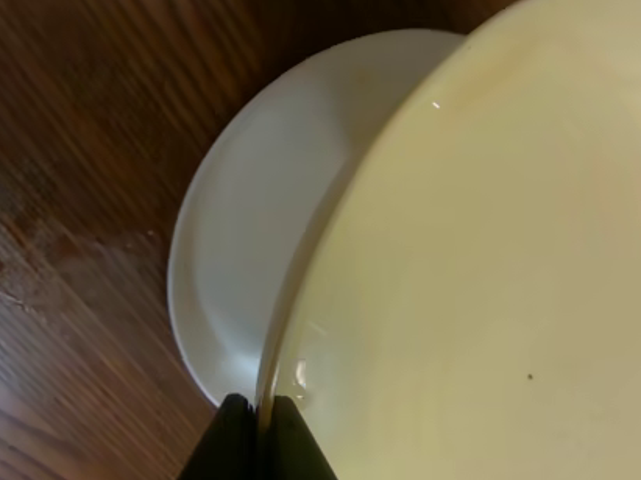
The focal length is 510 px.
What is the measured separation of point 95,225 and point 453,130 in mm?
139

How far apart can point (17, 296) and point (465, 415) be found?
0.16 m

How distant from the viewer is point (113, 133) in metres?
0.18

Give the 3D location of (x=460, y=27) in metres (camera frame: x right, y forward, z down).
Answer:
(0.057, 0.216, -0.088)

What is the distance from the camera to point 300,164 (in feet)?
0.66

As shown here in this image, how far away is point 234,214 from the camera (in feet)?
0.66

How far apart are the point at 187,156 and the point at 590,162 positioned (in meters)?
0.13

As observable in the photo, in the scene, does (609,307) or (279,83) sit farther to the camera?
(279,83)

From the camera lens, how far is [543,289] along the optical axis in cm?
11.5

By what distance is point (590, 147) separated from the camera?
11.4 centimetres

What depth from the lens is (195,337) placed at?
0.681 ft

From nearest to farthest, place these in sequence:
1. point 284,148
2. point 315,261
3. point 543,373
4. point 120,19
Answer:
1. point 315,261
2. point 543,373
3. point 120,19
4. point 284,148

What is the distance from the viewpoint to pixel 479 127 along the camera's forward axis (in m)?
0.10

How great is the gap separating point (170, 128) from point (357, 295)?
117 millimetres

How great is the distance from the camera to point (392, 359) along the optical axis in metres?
0.10

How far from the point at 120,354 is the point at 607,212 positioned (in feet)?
0.59

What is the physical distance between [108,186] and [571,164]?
14.9 cm

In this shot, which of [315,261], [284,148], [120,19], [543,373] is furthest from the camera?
[284,148]

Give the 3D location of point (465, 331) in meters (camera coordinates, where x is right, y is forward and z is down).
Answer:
(0.030, 0.110, 0.019)

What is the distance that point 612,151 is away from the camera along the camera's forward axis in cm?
11.6

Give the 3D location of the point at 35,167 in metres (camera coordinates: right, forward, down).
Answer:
(-0.102, 0.169, -0.026)

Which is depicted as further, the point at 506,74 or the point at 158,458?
the point at 158,458

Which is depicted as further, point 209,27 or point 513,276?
point 209,27
